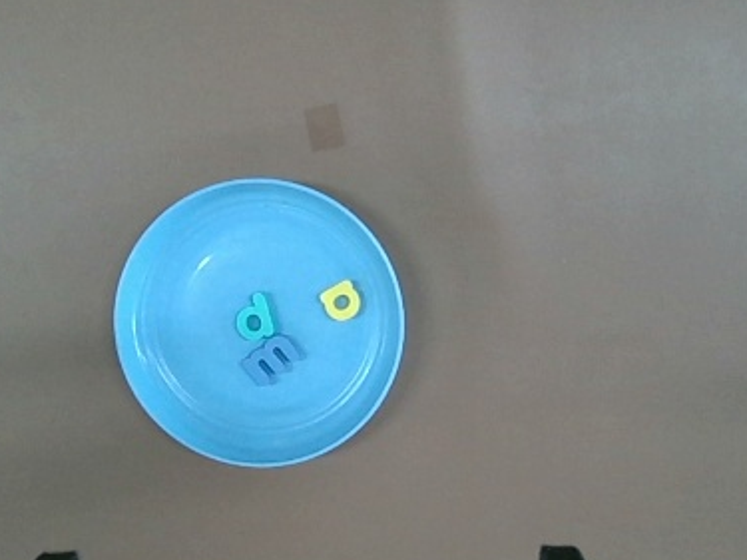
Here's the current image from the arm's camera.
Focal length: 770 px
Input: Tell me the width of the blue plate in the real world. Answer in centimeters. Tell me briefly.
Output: Approximately 19.8 centimetres.
